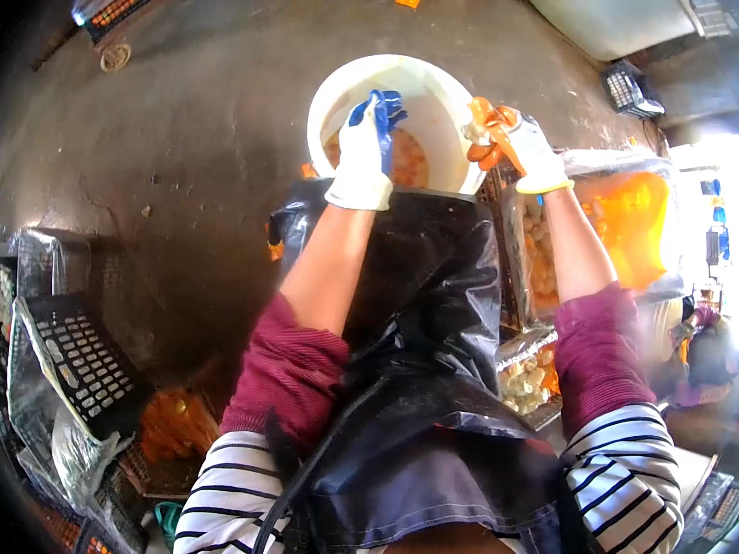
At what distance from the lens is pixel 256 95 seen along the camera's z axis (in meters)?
0.66

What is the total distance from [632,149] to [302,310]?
2.01m

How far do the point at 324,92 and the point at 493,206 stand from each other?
1.469ft

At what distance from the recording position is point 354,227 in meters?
0.29

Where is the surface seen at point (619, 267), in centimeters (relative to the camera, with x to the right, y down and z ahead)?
(68.9, -2.2, 56.2)

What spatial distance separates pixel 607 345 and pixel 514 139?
0.25 m

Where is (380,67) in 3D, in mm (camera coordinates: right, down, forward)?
(11, -389, 426)

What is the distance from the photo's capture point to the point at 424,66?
0.42 metres

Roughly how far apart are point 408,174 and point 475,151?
0.37m

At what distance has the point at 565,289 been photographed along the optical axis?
282 millimetres

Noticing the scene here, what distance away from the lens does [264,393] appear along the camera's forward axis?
0.20 m

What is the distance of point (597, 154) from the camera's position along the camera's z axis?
1.450 feet

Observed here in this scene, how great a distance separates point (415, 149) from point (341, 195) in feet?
1.68

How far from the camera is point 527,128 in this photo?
268 mm

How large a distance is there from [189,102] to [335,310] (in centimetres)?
88.2

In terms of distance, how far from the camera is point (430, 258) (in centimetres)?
33.5

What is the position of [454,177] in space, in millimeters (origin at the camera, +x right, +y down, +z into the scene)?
(212, -252, 666)

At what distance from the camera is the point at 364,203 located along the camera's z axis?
28.2 centimetres
